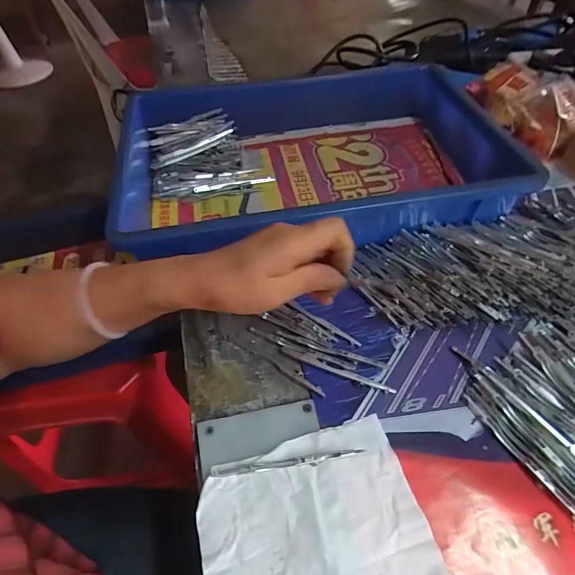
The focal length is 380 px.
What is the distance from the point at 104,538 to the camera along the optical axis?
36.9cm

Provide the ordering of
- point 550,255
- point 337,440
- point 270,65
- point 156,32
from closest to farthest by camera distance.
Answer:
point 337,440 < point 550,255 < point 270,65 < point 156,32

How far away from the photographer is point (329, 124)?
59.9 cm

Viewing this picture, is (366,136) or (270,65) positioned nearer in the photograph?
(366,136)

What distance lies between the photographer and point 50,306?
304 millimetres

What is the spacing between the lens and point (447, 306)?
1.188 feet

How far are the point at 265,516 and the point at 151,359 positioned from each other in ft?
1.173

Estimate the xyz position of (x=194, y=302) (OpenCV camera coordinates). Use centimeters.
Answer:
(-6.9, 1.1, 28.3)

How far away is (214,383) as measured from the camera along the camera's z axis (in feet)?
1.093

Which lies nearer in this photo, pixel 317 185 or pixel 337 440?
pixel 337 440

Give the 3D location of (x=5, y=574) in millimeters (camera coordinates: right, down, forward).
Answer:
(-193, 196, 262)

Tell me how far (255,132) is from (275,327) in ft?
1.130

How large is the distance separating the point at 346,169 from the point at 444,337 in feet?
0.892

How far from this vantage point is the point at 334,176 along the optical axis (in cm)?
50.6

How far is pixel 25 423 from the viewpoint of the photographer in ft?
1.759

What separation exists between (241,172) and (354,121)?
224mm

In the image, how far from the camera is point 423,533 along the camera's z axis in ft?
0.843

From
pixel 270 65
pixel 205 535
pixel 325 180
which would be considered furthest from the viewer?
pixel 270 65

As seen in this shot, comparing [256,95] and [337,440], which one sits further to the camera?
[256,95]

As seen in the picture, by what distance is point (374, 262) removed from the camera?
40.6cm

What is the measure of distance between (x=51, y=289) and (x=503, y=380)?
1.223ft

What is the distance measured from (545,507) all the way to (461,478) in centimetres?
5.6

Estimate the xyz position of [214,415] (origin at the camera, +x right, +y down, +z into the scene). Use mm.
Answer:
(-59, 104, 313)
